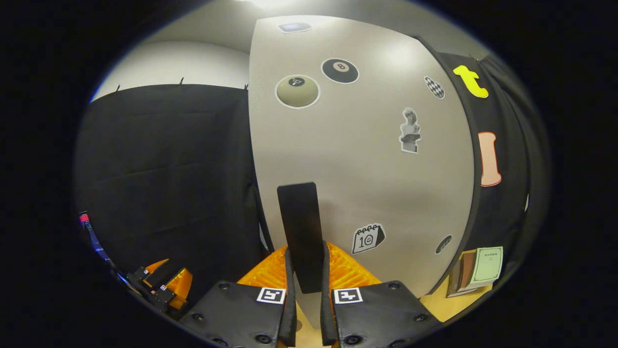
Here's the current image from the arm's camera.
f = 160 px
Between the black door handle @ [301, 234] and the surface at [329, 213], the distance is 43 mm.
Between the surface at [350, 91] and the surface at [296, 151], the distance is 98 mm.
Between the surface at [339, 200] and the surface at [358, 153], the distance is 55 mm.
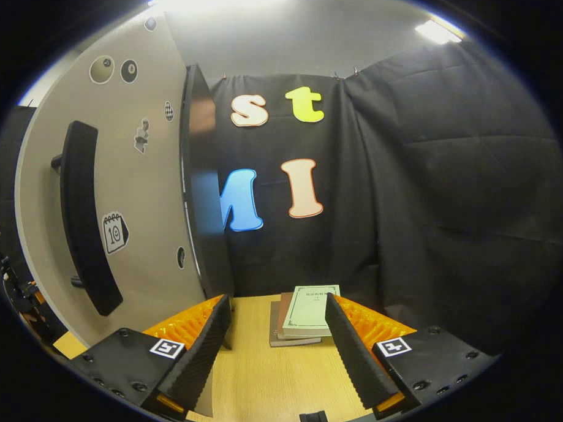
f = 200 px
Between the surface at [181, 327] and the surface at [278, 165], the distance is 823 mm.
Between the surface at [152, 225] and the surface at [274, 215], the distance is 619 mm.
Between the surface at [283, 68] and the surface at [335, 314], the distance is 1476 mm.
